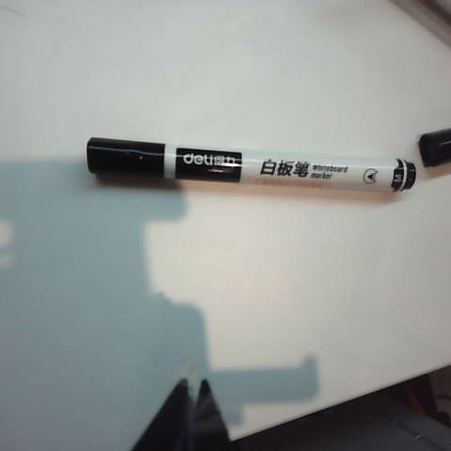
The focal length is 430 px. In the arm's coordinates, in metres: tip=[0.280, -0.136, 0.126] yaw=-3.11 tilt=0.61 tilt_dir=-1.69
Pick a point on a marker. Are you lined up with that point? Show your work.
Marker: pixel (109, 155)
Spot straight below the gripper: (189, 330)
Offset right in the image ≈ -0.035 m
Offset up in the image ≈ 0.073 m
Image right, in the arm's axes = (cos(yaw), sin(yaw)) = (cos(-3.11), sin(-3.11)) = (-1.000, -0.032)
Image up, in the arm's axes = (-sin(yaw), cos(yaw)) = (0.032, -1.000)
Move = offset right × image right + offset up × image up = -0.035 × (-1.000, -0.032) + 0.073 × (0.032, -1.000) = (0.037, -0.072) m
Target = tip + move = (0.280, -0.136) + (0.037, -0.072) = (0.317, -0.208) m
Length of the move = √(0.037² + (-0.072)²) = 0.081 m
Lined up (within 0.02 m)? 0.081 ≥ 0.02, so no
